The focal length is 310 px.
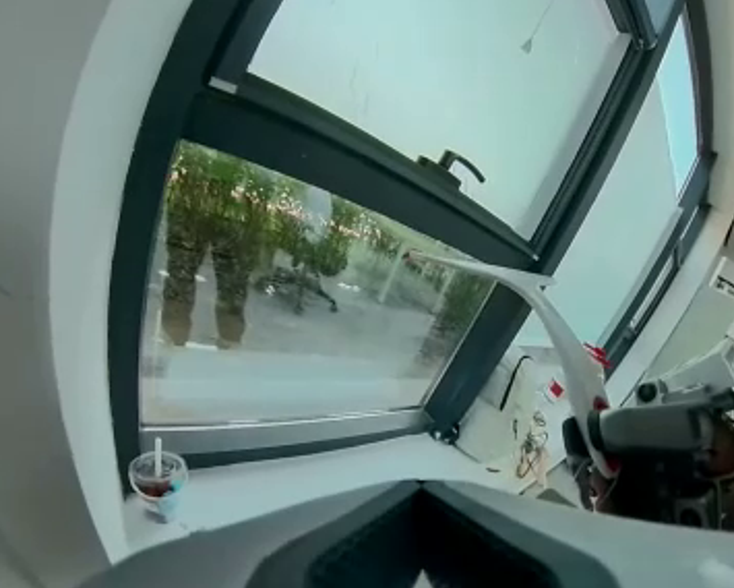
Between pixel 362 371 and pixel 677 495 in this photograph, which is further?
pixel 362 371

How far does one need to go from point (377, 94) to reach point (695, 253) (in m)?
3.534

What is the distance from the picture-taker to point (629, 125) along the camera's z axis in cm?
68.4

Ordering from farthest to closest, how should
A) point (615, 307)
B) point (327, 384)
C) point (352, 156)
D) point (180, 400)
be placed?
point (615, 307) > point (327, 384) > point (180, 400) > point (352, 156)

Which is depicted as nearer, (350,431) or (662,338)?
(350,431)

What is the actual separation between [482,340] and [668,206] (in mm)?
1922

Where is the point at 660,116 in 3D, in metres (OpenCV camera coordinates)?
(1.305, -0.870, 0.955)

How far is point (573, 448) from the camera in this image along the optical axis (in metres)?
0.144

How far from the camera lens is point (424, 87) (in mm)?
514

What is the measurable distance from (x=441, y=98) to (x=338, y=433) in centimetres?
82.5

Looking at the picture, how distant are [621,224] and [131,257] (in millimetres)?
1718

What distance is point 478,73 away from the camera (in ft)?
1.761

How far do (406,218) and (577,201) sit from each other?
0.560m

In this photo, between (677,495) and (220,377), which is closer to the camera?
(677,495)

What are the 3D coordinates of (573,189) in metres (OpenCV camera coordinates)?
(0.575, -0.312, 0.746)

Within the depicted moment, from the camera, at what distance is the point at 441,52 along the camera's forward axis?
491 mm

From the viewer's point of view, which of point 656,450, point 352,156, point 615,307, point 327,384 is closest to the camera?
point 656,450

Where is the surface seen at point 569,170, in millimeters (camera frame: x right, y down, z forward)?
(563, -366, 745)

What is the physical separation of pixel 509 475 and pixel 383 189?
103.3cm

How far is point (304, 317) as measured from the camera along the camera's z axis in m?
0.688

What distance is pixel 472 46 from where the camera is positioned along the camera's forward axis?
50.4cm

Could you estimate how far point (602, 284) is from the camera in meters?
1.364

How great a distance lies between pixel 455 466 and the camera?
0.881 m
